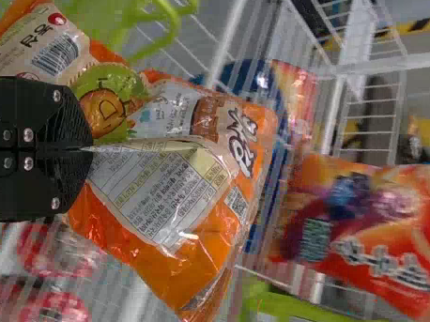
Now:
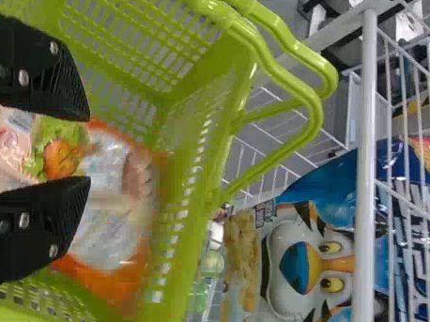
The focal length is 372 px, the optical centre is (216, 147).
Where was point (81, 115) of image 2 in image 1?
moved
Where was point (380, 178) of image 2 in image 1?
[242, 87]
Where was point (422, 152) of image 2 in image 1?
[277, 74]
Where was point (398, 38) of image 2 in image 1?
out of view
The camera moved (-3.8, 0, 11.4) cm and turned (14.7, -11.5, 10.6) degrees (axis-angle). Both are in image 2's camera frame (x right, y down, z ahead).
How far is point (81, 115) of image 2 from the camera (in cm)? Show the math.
Match in image 1: it moved, so can't triangulate
Estimated depth ≈ 17.6 cm
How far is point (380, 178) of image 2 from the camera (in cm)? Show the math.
Match in image 1: (242, 87)
Lens distortion: small
With the camera's turn undone = (242, 87) rotated by (-14.7, 11.5, -10.6) degrees = (315, 172)
Parallax in x = 315 − 380 = -65 px
Pixels from centre = 315 − 216 = 99 px
Depth = (focal length × move right − pixels from centre × move ahead) / parallax = (372 × (-3.8) − 99 × 11.4) / (-65) = (-1413.6 − 1128.6) / (-65) = -2542.2 / (-65) = 39.1 cm
